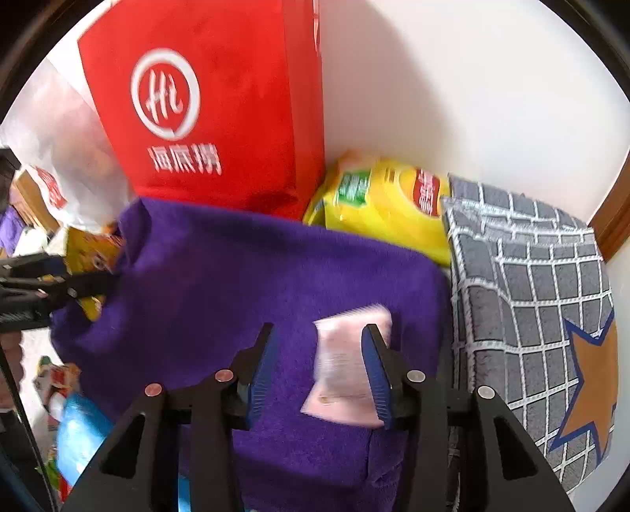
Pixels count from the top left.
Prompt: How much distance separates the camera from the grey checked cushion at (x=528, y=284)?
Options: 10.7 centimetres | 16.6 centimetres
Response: 16.6 centimetres

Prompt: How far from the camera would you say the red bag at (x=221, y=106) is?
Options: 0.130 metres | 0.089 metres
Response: 0.130 metres

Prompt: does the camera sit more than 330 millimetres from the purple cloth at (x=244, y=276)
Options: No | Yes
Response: No

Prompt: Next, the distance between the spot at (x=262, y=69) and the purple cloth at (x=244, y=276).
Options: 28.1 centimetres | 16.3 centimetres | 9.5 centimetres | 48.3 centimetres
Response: 16.3 centimetres

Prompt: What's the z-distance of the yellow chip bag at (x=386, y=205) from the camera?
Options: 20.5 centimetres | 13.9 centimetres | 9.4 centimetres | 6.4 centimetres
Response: 20.5 centimetres

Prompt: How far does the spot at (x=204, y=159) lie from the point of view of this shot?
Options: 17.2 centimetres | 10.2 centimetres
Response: 17.2 centimetres

